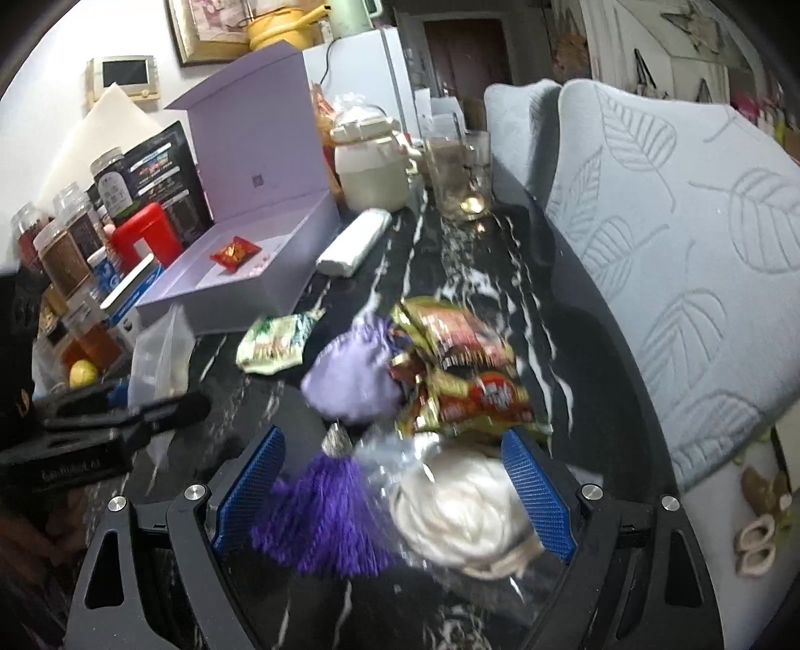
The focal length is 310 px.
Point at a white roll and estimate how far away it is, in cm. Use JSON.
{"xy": [355, 243], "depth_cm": 32.5}
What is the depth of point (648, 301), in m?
0.204
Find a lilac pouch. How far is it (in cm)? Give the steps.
Pixel: (355, 375)
Edges: (324, 416), (391, 348)
Size in the image = √((391 − 324)² + (416 − 348)²) = 95 px
Physical size ≈ 5.8 cm
Distance from the camera = focal length × physical size / size in the image = 310 × 5.8 / 95 = 18.9 cm
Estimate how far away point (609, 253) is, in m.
0.265
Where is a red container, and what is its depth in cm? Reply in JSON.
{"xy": [143, 240], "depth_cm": 30.0}
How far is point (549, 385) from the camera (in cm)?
17.7
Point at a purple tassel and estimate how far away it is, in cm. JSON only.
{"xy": [325, 515], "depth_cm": 14.1}
